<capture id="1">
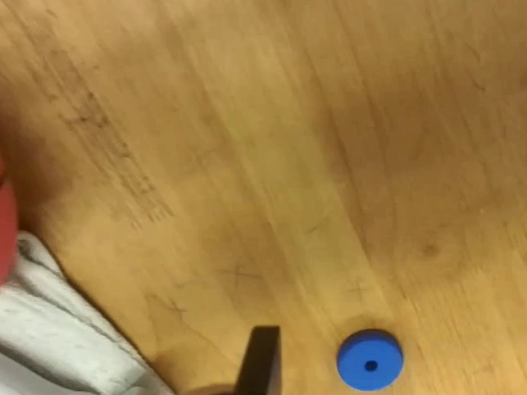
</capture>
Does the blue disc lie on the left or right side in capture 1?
right
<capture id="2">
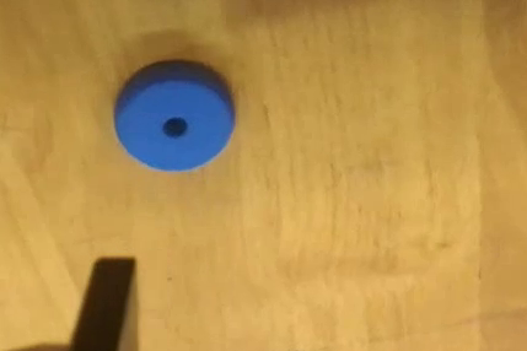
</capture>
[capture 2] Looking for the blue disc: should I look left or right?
left
